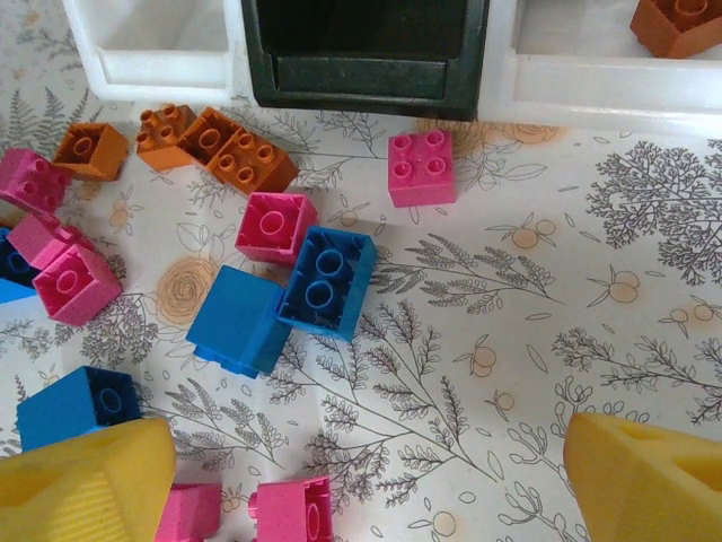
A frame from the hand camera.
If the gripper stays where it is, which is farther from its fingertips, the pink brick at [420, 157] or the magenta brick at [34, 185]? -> magenta brick
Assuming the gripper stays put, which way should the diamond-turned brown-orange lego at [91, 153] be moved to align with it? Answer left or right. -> right
